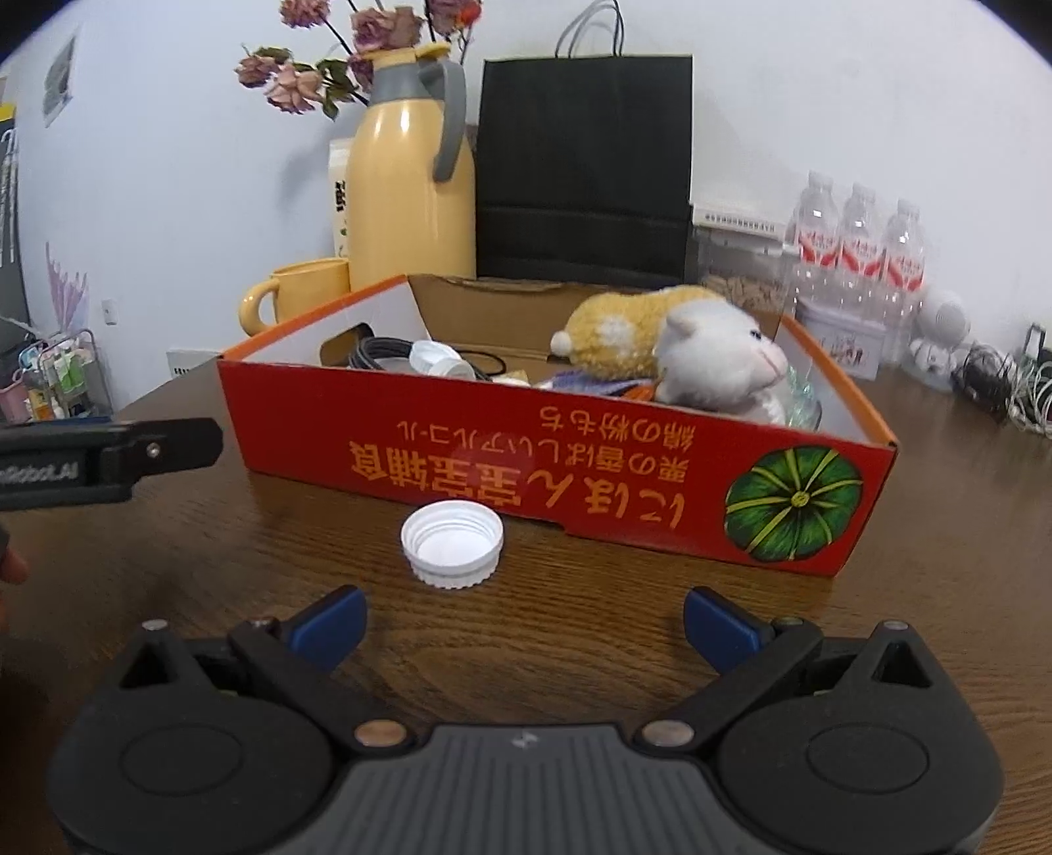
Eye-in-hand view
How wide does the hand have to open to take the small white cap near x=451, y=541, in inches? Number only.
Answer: 1.6
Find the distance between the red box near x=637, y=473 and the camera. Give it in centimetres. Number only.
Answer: 18.7
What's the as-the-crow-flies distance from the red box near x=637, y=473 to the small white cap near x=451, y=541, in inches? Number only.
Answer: 3.0
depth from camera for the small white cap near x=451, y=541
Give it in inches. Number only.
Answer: 7.5
